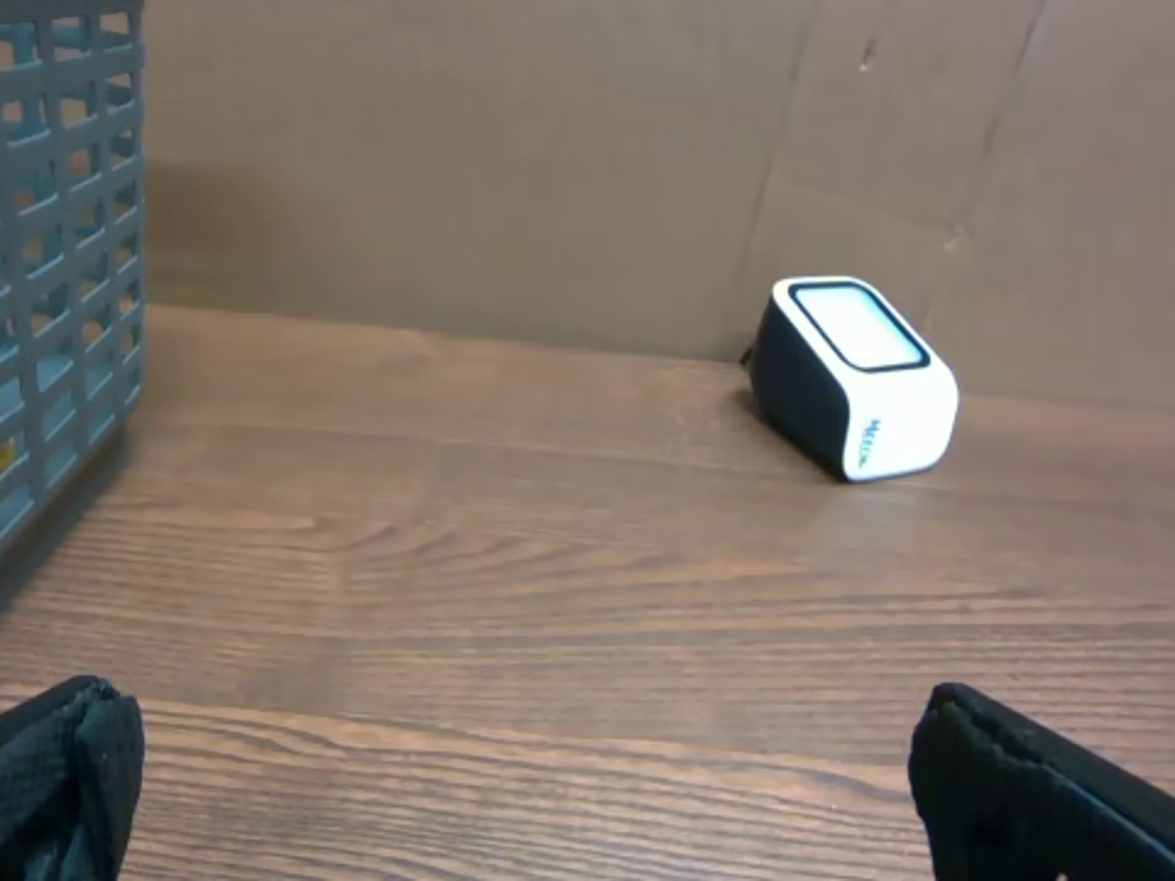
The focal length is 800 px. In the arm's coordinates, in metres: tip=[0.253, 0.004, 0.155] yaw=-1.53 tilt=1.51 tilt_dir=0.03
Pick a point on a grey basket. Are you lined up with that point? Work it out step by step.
Grey basket: pixel (11, 231)
Where the gripper would land if lowered vertically: below the picture
Error right in the picture ≈ -0.166 m
Error up in the picture ≈ 0.201 m
Picture right, in the arm's axes = (cos(yaw), sin(yaw)) = (cos(-1.53), sin(-1.53)) = (0.041, -0.999)
Picture up, in the arm's axes = (-sin(yaw), cos(yaw)) = (0.999, 0.041)
Move = error right × picture right + error up × picture up = -0.166 × (0.041, -0.999) + 0.201 × (0.999, 0.041) = (0.194, 0.174) m
Target = tip + move = (0.253, 0.004) + (0.194, 0.174) = (0.447, 0.178) m
Distance to move = √(0.194² + 0.174²) = 0.261 m
Lined up (within 0.02 m)? 0.261 ≥ 0.02, so no
